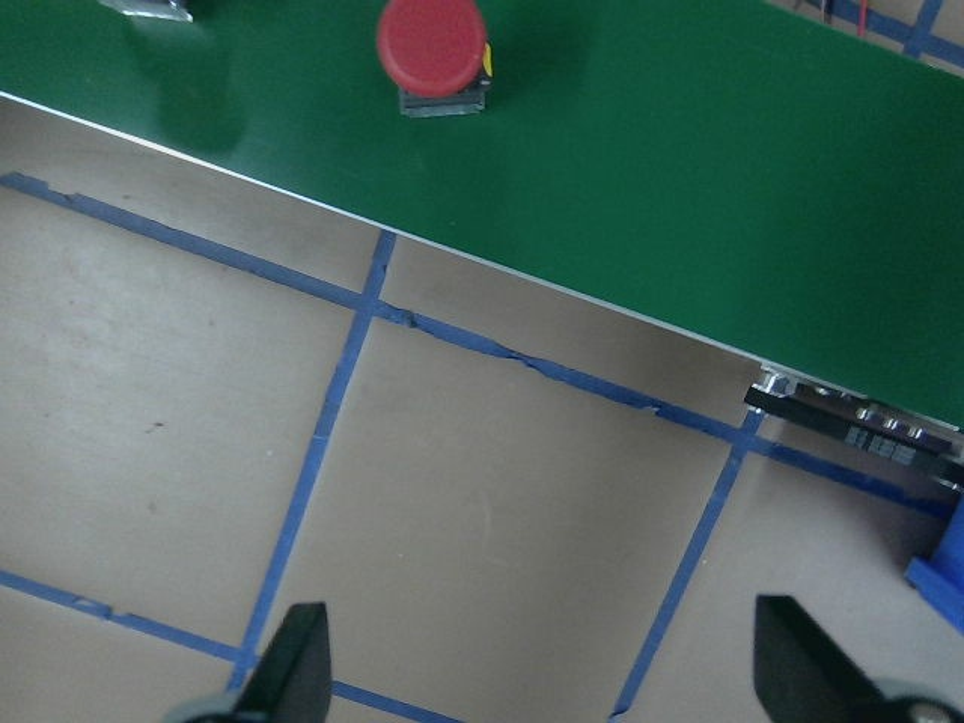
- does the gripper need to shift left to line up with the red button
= yep
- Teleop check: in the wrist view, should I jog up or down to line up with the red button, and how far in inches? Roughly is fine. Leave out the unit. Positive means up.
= 7
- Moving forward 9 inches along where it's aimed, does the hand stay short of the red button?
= nope
